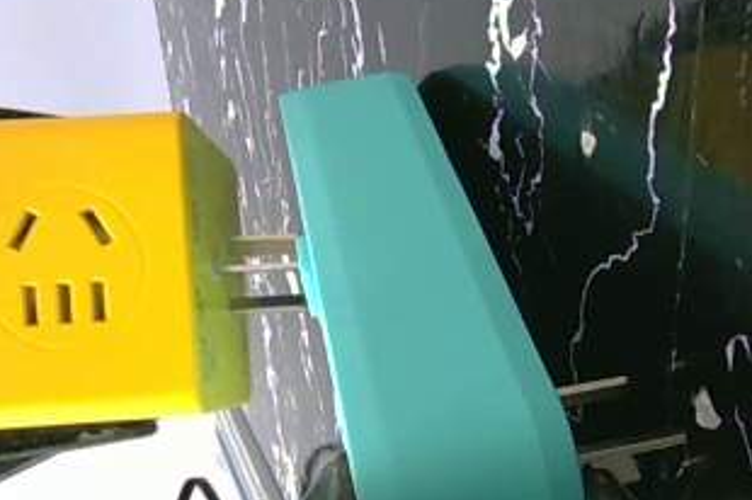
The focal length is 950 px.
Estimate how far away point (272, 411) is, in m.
0.533
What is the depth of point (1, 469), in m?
0.229
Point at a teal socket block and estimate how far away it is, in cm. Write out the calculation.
Location: (464, 459)
Opposite edges: (337, 412), (541, 367)
Size in the image = √((541 - 337)² + (412 - 367)²) = 209 px
True size ≈ 2.9 cm
Depth = focal length × true size / size in the image = 950 × 2.9 / 209 = 13.2 cm
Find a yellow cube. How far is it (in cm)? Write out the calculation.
Location: (59, 285)
Opposite edges: (52, 120), (70, 423)
Size in the image = √((70 - 52)² + (423 - 120)²) = 304 px
True size ≈ 5.8 cm
Depth = focal length × true size / size in the image = 950 × 5.8 / 304 = 18.1 cm
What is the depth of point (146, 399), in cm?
18.1
